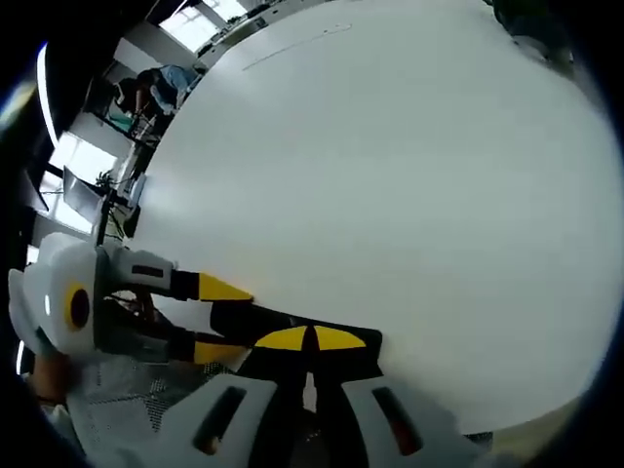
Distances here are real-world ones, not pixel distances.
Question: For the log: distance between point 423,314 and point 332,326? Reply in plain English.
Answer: As the crow flies, point 423,314 to point 332,326 is 6.0 centimeters.

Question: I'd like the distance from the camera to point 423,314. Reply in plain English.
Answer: Point 423,314 sits 10.8 centimeters from the camera.

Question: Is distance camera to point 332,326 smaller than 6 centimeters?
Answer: no

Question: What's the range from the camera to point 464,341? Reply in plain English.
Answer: The z-distance from the camera to point 464,341 is 8.8 centimeters.

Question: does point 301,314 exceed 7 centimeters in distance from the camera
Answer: yes

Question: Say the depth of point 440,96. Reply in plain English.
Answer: Point 440,96 has a depth from the camera of 13.7 centimeters.

